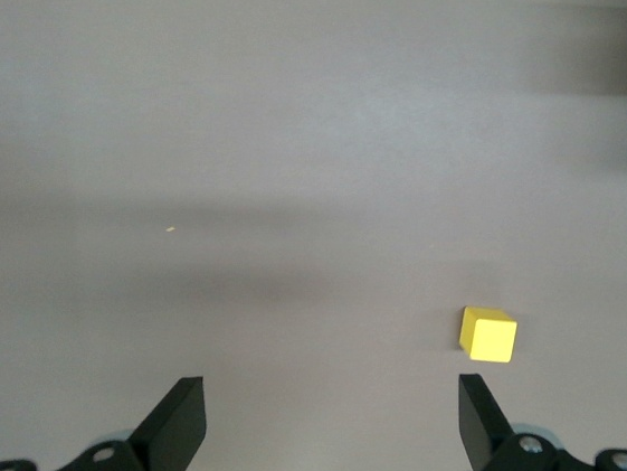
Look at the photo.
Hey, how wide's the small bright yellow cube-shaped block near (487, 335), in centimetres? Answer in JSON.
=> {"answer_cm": 6.2}
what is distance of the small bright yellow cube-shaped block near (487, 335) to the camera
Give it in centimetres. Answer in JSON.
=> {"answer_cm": 50.9}
